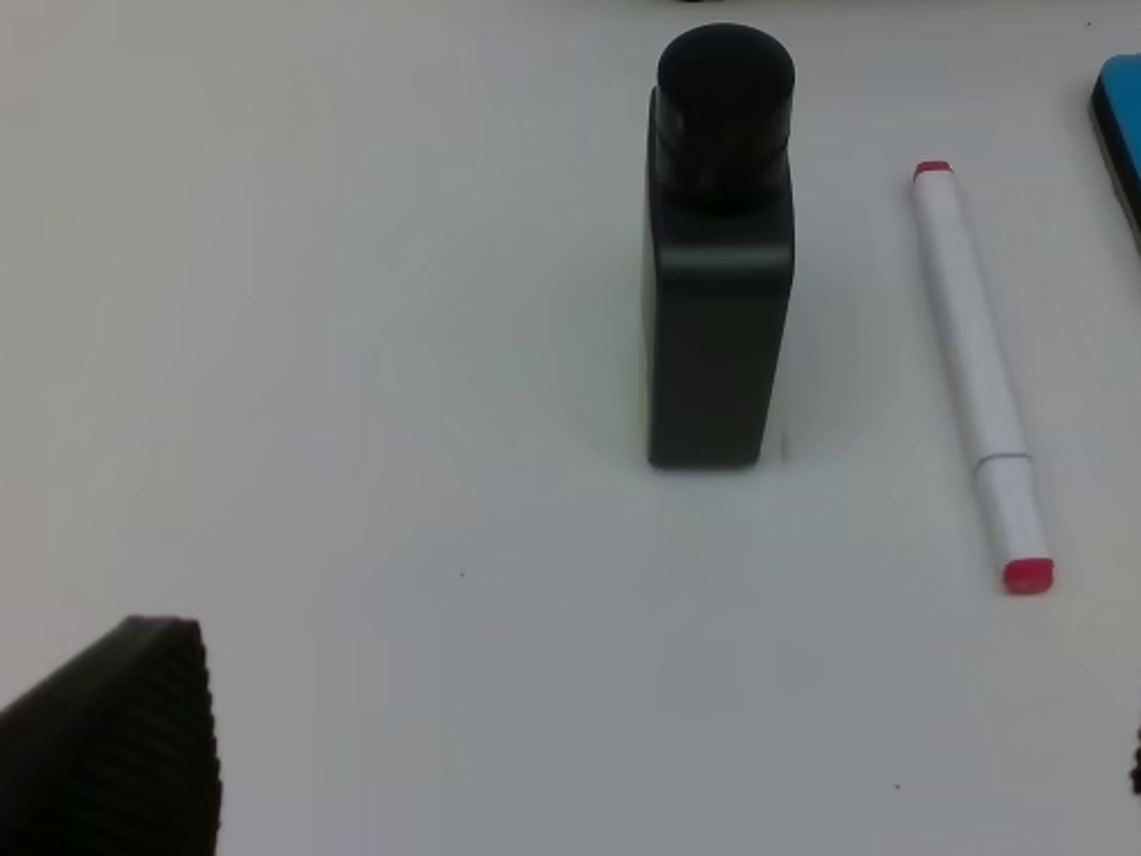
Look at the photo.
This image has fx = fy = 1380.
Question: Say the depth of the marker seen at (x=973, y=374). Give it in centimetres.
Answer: 42.1

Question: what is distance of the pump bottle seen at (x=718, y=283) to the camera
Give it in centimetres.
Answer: 33.3

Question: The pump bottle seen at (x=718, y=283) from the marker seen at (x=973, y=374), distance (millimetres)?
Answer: 123

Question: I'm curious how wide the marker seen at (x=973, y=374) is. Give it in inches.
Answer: 0.7

